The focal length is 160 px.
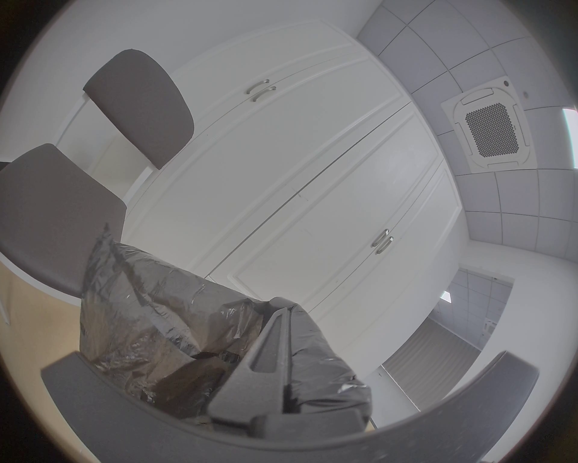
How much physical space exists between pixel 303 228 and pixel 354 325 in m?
0.556

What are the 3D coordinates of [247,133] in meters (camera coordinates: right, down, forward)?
(-0.145, -0.350, 0.485)

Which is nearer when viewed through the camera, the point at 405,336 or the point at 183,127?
the point at 183,127

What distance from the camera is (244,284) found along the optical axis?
0.552 meters

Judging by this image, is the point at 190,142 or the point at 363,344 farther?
the point at 363,344

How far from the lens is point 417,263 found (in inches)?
27.09

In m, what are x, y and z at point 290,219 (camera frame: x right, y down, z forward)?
(0.004, -0.044, 0.549)

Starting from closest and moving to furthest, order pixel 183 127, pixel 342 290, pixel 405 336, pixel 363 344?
1. pixel 183 127
2. pixel 342 290
3. pixel 363 344
4. pixel 405 336

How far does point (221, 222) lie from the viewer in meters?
0.512

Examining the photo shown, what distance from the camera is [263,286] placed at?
22.24 inches

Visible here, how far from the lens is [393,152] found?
1.919 feet

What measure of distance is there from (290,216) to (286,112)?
0.395m

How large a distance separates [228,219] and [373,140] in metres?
0.670

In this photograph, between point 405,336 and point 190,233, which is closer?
point 190,233

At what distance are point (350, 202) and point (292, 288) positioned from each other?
404 millimetres

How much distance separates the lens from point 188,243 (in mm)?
500

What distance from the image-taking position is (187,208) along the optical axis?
0.486 m

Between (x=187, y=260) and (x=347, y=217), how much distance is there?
24.71 inches

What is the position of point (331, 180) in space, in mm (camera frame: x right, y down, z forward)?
(158, -193, 555)

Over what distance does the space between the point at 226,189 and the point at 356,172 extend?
0.494 metres

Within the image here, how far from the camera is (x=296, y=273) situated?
580 millimetres

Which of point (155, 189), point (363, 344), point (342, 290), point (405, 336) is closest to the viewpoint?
point (155, 189)

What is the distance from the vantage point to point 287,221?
548 millimetres
